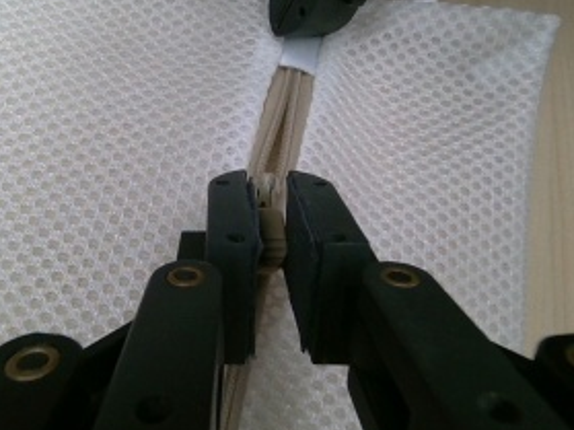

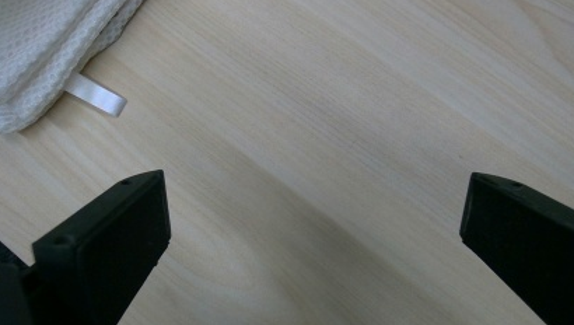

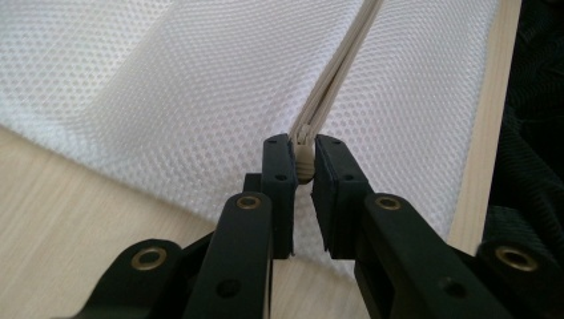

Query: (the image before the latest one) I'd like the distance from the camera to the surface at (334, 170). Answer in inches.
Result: 5.8 inches
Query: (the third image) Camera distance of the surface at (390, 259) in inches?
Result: 2.4 inches
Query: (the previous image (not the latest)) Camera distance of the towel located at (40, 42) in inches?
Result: 6.2 inches
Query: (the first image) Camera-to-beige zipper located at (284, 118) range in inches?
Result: 5.4 inches
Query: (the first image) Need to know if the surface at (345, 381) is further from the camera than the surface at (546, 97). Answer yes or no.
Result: no
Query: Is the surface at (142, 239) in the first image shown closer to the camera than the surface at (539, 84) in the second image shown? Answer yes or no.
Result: yes
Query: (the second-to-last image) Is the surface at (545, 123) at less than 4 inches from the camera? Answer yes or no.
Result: no
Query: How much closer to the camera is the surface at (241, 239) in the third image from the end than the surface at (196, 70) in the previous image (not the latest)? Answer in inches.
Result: 3.0 inches
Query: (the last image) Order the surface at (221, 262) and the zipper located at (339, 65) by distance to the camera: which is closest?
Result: the surface at (221, 262)
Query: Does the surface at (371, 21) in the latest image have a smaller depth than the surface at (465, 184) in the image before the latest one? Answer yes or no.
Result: no
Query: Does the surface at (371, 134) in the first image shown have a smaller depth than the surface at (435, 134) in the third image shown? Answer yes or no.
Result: yes
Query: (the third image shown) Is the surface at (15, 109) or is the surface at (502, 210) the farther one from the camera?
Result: the surface at (502, 210)
